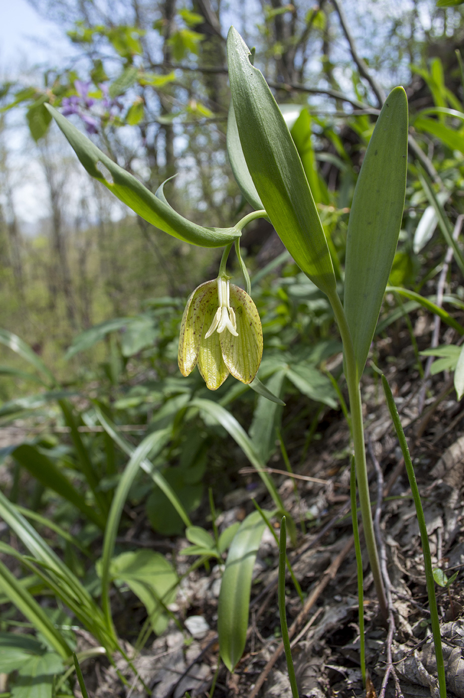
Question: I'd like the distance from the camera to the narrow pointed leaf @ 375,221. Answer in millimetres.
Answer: Around 167 millimetres

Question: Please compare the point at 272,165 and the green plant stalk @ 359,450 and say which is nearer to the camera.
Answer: The point at 272,165

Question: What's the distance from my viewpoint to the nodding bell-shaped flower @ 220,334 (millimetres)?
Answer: Around 175 millimetres

